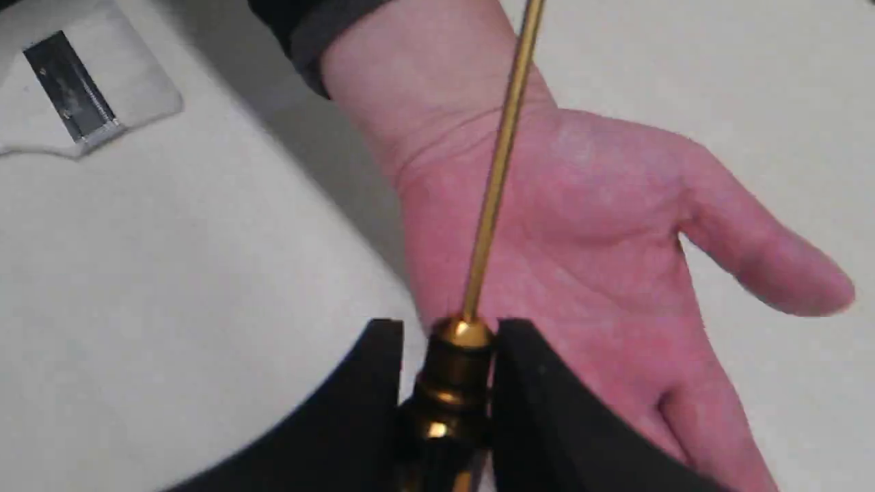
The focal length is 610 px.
I need the width of the dark strip at (69,85). (in millimeters) Reply in plain English.
Answer: Width-wise, the dark strip at (69,85) comes in at 28 millimetres.
Check which of the palm at (581,225) and the dark strip at (69,85) is farther from the camera. Reply in plain English.
Answer: Of the palm at (581,225) and the dark strip at (69,85), the more remote from the camera is the dark strip.
